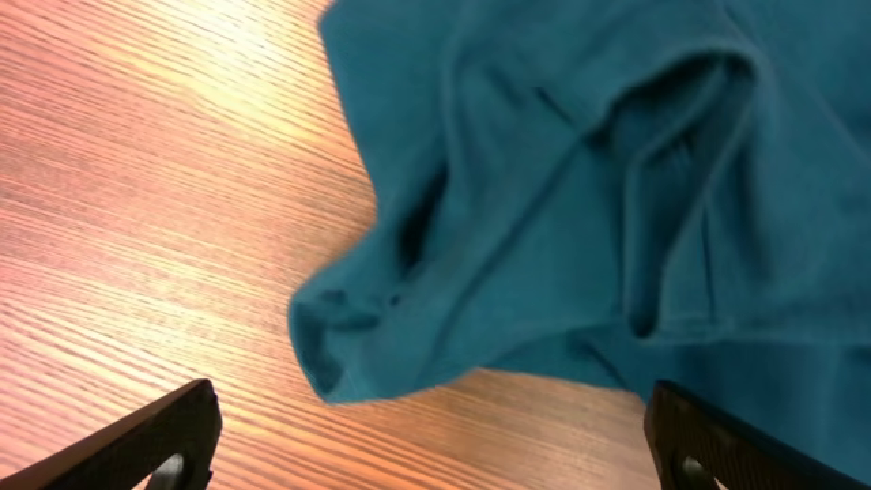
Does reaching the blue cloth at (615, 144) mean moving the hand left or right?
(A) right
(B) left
(A) right
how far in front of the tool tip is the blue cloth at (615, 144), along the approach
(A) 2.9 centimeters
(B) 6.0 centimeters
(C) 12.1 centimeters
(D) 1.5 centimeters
(C) 12.1 centimeters
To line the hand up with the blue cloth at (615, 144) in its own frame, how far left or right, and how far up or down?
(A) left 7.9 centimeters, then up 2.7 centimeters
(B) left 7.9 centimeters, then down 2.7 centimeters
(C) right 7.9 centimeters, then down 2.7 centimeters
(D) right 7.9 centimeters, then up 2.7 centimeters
(D) right 7.9 centimeters, then up 2.7 centimeters
